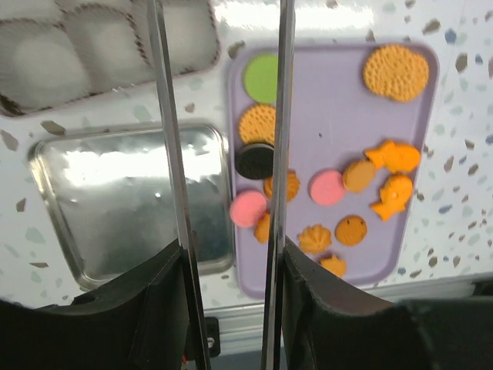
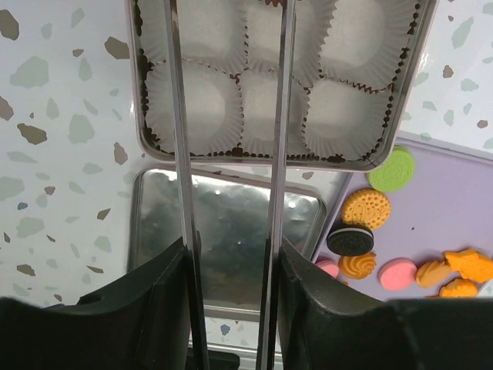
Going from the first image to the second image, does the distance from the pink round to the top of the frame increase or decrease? increase
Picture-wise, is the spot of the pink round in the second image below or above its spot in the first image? below
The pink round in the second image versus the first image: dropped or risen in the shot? dropped
